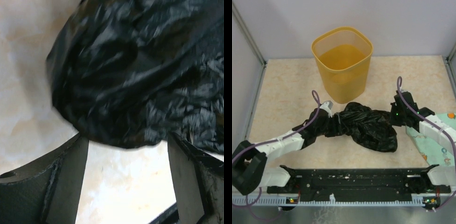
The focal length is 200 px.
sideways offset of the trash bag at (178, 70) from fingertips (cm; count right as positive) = 3.7
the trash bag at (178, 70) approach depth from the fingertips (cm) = 3.5
